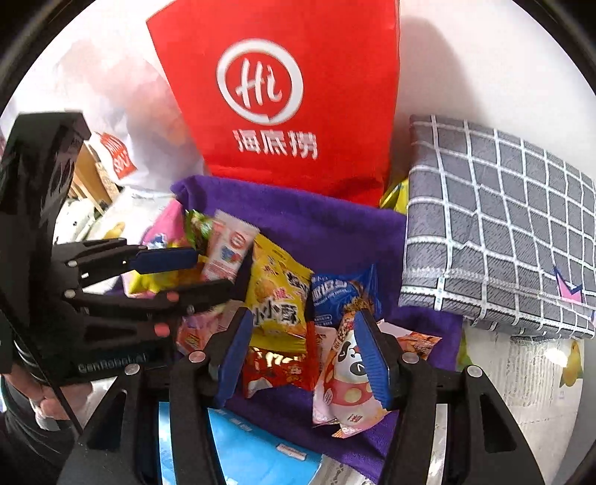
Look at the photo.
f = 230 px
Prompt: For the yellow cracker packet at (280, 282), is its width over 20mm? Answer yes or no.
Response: Yes

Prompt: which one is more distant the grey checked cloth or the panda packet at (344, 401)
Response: The grey checked cloth

